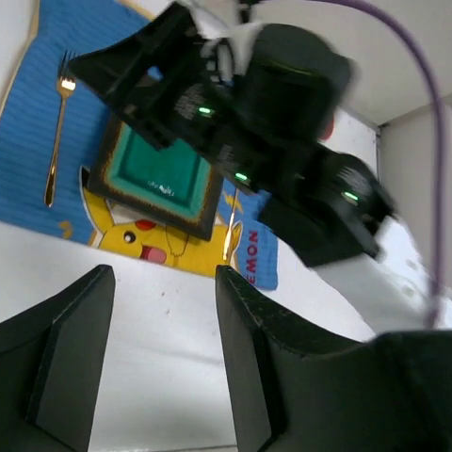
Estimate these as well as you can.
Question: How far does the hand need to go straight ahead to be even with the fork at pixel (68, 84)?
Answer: 37.9cm

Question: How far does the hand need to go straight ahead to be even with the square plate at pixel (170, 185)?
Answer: 31.8cm

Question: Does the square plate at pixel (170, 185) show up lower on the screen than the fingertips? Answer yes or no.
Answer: No

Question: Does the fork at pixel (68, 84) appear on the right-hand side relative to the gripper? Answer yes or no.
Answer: No

